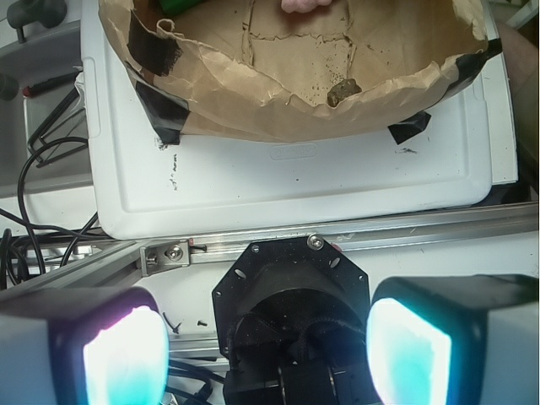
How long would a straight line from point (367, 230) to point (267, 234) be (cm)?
10.0 centimetres.

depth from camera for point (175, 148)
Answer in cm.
28.0 centimetres.

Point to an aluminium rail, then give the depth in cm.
(405, 236), 27.7 centimetres

